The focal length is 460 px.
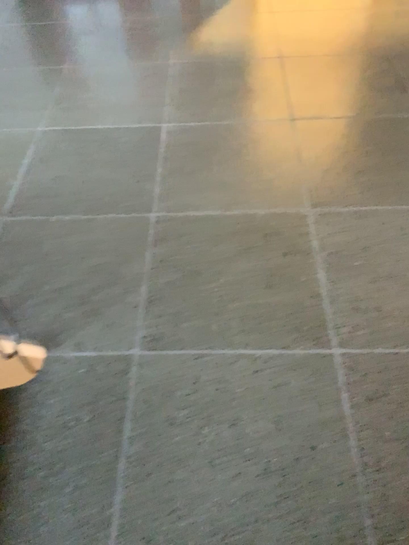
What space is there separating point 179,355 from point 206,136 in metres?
1.29

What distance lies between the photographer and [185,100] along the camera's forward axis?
263 cm

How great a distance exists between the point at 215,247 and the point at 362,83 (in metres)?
1.53

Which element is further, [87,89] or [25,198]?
[87,89]

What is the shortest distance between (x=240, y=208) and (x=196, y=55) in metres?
1.48

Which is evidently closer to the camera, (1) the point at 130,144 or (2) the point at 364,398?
(2) the point at 364,398

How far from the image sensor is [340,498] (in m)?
1.25

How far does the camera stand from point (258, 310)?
65.6 inches

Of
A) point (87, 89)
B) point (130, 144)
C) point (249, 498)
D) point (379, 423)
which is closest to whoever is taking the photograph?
point (249, 498)

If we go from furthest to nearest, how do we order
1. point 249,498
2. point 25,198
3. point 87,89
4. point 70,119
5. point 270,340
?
point 87,89, point 70,119, point 25,198, point 270,340, point 249,498

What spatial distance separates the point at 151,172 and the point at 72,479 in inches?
55.3

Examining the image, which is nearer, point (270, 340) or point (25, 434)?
point (25, 434)

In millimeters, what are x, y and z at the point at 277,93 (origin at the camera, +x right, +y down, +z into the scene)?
(422, -997, 2623)

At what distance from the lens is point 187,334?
1.62 meters

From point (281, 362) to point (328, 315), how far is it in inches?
10.3

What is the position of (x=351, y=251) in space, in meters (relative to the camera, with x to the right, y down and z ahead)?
(0.59, -0.06, 1.82)

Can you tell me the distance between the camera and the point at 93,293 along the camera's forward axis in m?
1.76

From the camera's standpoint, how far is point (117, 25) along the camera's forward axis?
3307 mm

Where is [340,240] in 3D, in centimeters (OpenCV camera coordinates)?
(56, -11, 186)

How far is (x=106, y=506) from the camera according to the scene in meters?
1.26

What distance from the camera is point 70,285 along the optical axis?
1.79m

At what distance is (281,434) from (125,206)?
120 cm

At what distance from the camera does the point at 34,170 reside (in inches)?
90.0
